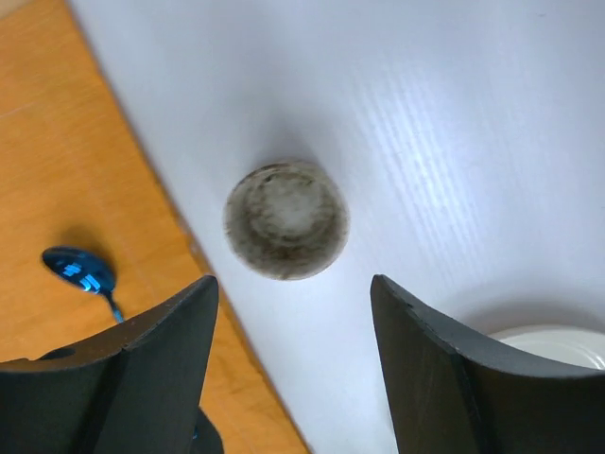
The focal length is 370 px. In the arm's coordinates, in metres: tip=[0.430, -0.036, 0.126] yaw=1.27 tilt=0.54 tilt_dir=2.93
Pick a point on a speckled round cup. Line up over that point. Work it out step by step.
Speckled round cup: at (286, 213)
Where the gripper would land: (303, 211)
Offset right in the picture: about -0.011 m
Offset up in the picture: about -0.001 m
Picture right, in the arm's axes = (cos(yaw), sin(yaw)) = (cos(1.27), sin(1.27)) = (0.296, 0.955)
Picture up, in the arm's axes = (-sin(yaw), cos(yaw)) = (-0.955, 0.296)
Move = offset right * picture right + offset up * picture up = -0.011 * (0.296, 0.955) + (-0.001) * (-0.955, 0.296) = (-0.002, -0.011) m
Goal = tip + move = (0.430, -0.036) + (-0.002, -0.011) = (0.428, -0.047) m
Length of the move = sqrt((-0.002)^2 + (-0.011)^2) = 0.011 m
Lined up before the move (within 0.02 m)? 0.011 < 0.02, so yes
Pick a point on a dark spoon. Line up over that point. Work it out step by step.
Dark spoon: at (78, 267)
Where the gripper would land: (303, 211)
Offset right in the picture: about -0.150 m
Offset up in the picture: about -0.038 m
Picture right, in the arm's axes = (cos(yaw), sin(yaw)) = (cos(1.27), sin(1.27)) = (0.296, 0.955)
Picture up, in the arm's axes = (-sin(yaw), cos(yaw)) = (-0.955, 0.296)
Move = offset right * picture right + offset up * picture up = -0.150 * (0.296, 0.955) + (-0.038) * (-0.955, 0.296) = (-0.008, -0.154) m
Goal = tip + move = (0.430, -0.036) + (-0.008, -0.154) = (0.422, -0.190) m
Length of the move = sqrt((-0.008)^2 + (-0.154)^2) = 0.154 m
Lined up before the move (within 0.02 m)? 0.154 >= 0.02, so no
